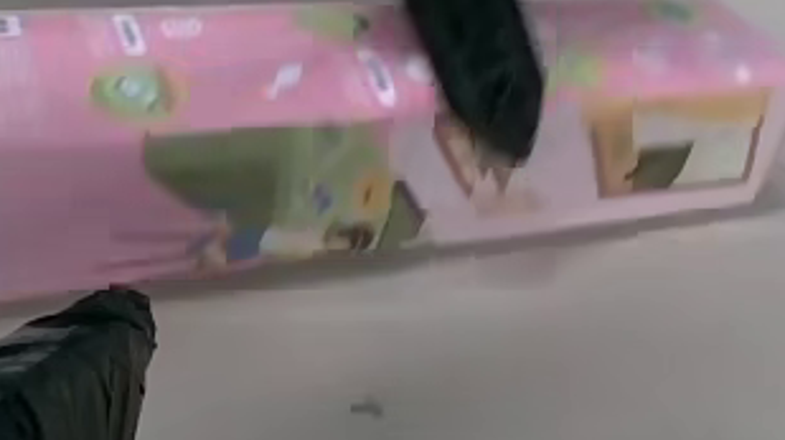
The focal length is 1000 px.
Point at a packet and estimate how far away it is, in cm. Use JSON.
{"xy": [92, 148], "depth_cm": 22.7}
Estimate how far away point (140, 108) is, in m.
0.23
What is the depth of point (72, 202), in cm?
23.4
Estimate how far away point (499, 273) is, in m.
0.29
